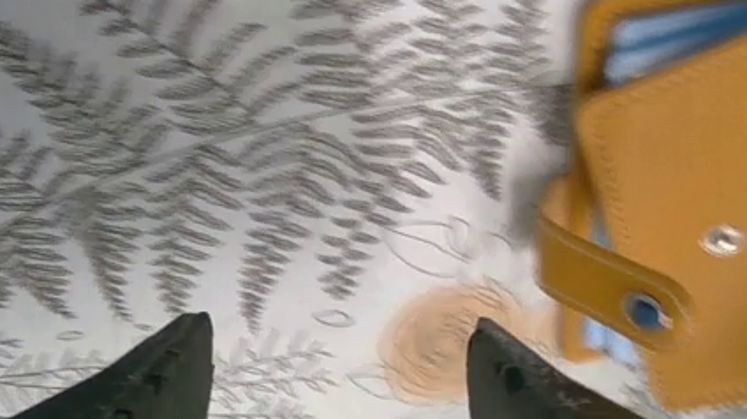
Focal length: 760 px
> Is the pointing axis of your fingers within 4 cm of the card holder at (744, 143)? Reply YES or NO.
NO
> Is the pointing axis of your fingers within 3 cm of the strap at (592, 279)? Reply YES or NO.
NO
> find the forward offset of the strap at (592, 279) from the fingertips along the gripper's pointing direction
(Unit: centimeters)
around 2.1 cm
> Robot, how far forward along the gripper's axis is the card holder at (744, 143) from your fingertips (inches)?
around 1.7 in
